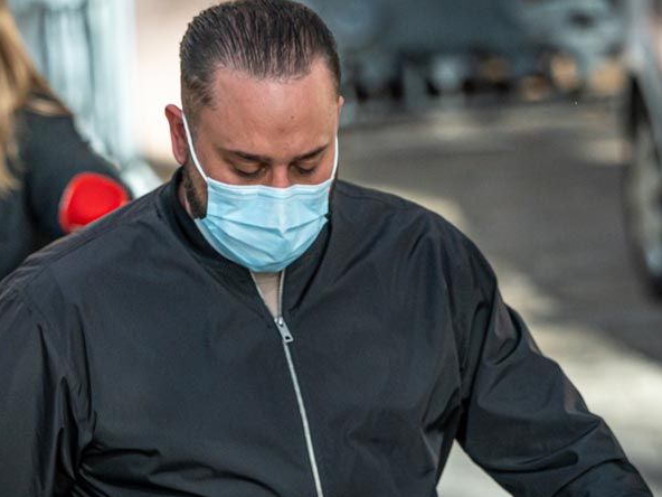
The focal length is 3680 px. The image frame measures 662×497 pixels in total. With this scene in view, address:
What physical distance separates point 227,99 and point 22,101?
2.40 m

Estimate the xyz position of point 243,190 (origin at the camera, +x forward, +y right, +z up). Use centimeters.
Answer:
(462, -11, 7)

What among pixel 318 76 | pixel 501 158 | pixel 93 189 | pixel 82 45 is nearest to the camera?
pixel 318 76

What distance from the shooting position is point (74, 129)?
688cm

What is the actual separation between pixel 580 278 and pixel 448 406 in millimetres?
10558

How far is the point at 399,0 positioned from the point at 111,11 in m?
9.96

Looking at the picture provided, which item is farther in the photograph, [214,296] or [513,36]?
[513,36]

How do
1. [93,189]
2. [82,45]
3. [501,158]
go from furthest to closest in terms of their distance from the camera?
1. [501,158]
2. [82,45]
3. [93,189]

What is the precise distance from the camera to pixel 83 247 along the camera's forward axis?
4.72 m

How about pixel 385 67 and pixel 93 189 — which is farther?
pixel 385 67

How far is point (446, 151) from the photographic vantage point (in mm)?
20567

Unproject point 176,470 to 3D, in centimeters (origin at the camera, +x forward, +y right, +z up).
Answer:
(460, -19, -28)

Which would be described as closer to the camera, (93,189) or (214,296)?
(214,296)

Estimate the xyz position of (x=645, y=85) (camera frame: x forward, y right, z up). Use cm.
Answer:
(1475, 126, 65)

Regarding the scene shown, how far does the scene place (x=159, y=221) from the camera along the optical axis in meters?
4.77

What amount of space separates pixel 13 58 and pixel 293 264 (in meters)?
2.27

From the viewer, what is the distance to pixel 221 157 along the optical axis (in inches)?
182

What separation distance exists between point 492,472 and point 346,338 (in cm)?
42

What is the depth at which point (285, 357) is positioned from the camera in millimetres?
4629

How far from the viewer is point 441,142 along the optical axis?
69.1ft

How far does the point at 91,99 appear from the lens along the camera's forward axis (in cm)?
1205

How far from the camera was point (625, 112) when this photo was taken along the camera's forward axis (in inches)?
606

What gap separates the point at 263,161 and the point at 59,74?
7617 millimetres
